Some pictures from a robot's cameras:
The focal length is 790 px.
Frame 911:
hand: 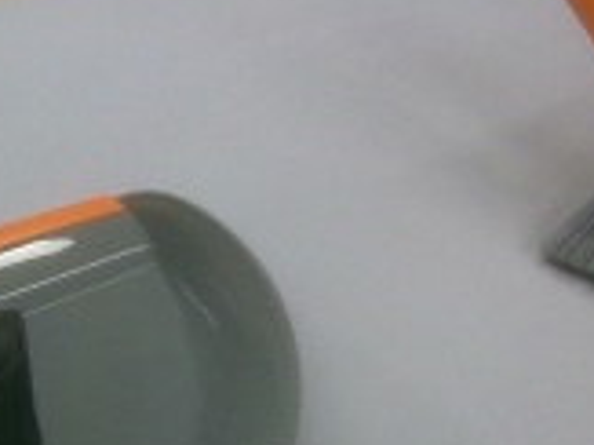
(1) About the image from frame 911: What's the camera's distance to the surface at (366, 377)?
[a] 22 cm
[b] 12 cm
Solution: [a] 22 cm
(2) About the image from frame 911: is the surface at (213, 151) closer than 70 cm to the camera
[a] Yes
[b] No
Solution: [a] Yes
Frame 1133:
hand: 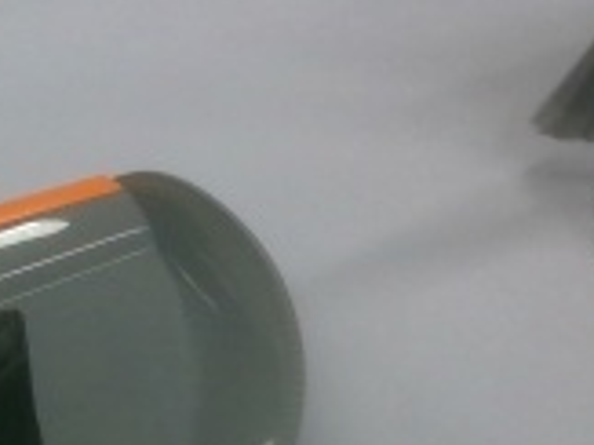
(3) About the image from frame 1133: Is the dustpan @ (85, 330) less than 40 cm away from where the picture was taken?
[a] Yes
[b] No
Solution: [a] Yes
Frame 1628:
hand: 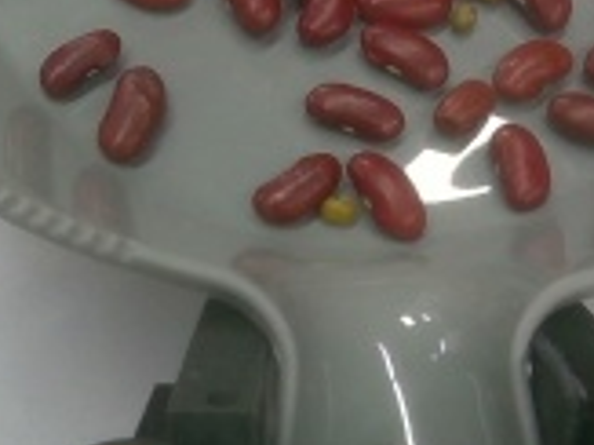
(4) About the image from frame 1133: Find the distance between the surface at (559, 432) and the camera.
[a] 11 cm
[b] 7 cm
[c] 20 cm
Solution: [c] 20 cm
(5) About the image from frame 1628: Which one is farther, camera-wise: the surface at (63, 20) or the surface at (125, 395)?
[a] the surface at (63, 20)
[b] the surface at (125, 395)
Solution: [a] the surface at (63, 20)
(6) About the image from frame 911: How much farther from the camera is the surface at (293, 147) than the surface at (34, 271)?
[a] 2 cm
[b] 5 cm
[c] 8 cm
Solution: [c] 8 cm
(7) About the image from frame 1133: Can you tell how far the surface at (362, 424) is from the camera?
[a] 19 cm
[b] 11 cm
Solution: [a] 19 cm
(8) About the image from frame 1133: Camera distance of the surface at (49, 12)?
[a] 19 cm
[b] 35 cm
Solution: [b] 35 cm
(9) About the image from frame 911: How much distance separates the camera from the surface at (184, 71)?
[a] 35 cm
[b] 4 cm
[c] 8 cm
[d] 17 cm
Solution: [a] 35 cm
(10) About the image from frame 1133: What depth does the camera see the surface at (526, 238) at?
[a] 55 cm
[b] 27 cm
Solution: [b] 27 cm
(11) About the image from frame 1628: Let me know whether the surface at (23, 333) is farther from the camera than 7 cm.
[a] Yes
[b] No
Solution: [a] Yes
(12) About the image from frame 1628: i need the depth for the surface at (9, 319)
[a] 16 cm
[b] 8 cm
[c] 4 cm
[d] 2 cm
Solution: [a] 16 cm
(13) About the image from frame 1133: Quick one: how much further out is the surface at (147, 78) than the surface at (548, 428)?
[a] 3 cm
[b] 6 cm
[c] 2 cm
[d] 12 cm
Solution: [d] 12 cm
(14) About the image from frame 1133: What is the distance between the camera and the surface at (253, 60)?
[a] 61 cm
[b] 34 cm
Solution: [b] 34 cm
